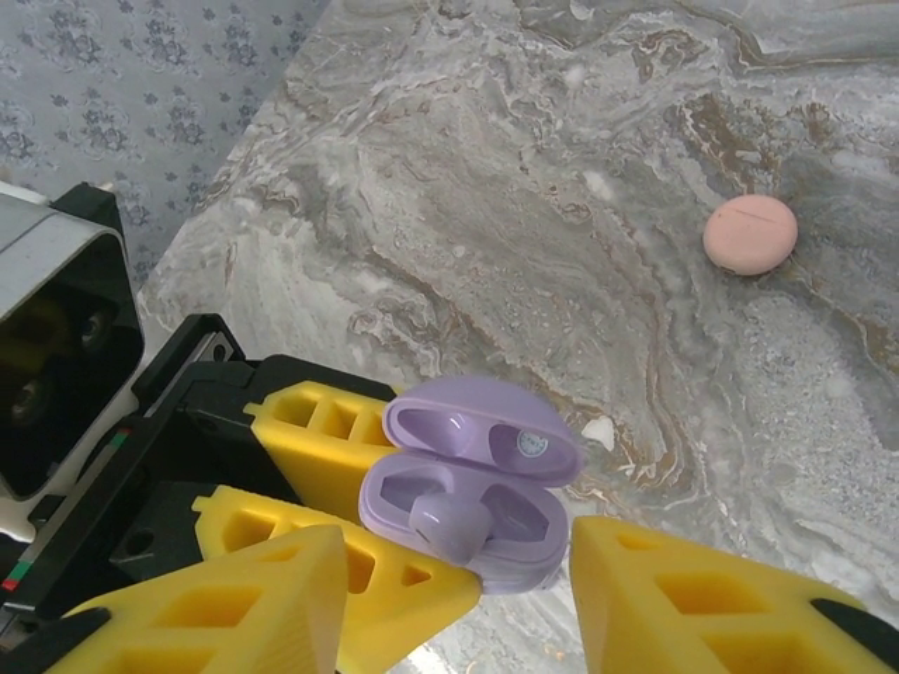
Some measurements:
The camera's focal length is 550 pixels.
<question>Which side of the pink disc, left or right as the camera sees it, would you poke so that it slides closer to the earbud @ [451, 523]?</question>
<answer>right</answer>
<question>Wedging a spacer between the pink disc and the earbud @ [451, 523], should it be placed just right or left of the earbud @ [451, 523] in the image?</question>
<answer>right</answer>
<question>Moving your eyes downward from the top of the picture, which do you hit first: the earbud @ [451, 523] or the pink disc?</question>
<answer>the pink disc</answer>
